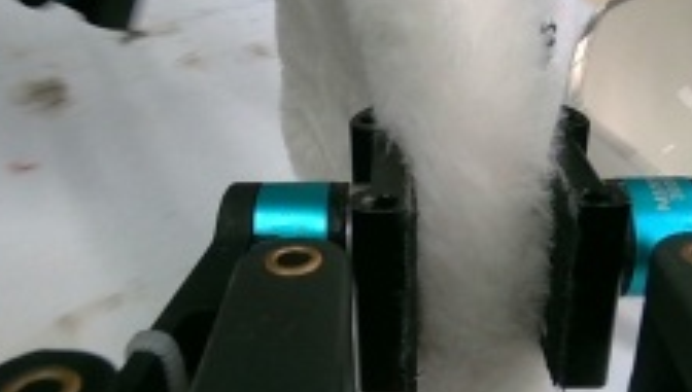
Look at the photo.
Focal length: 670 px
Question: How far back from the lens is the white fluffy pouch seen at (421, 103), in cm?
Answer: Estimated at 9.4 cm.

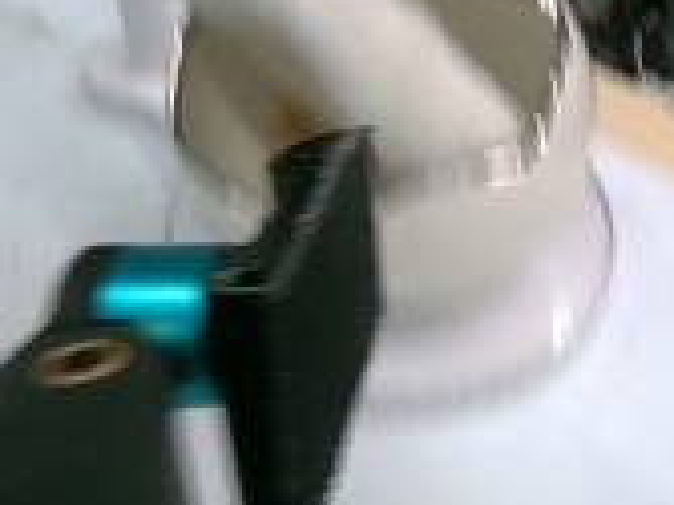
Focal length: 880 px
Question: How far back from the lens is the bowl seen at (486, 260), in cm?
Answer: Estimated at 26.7 cm.

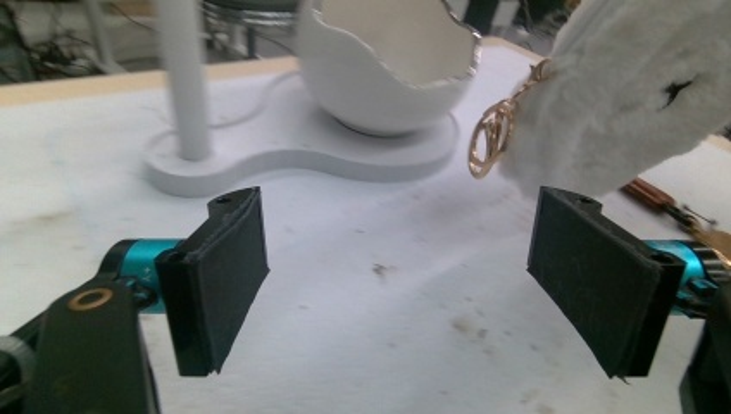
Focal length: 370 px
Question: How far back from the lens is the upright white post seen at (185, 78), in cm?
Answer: Estimated at 19.7 cm.

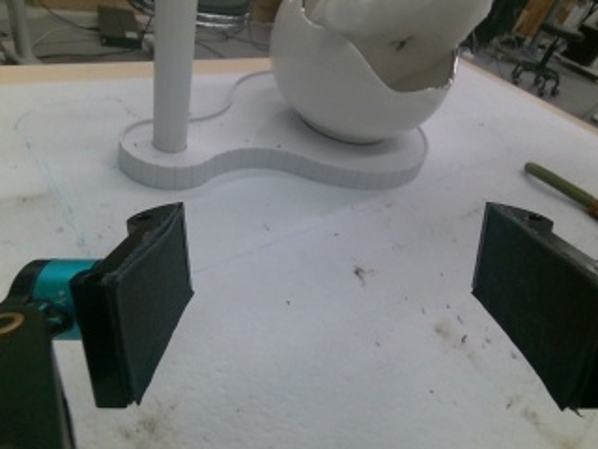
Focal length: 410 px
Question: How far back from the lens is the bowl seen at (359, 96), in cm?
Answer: Estimated at 25.3 cm.

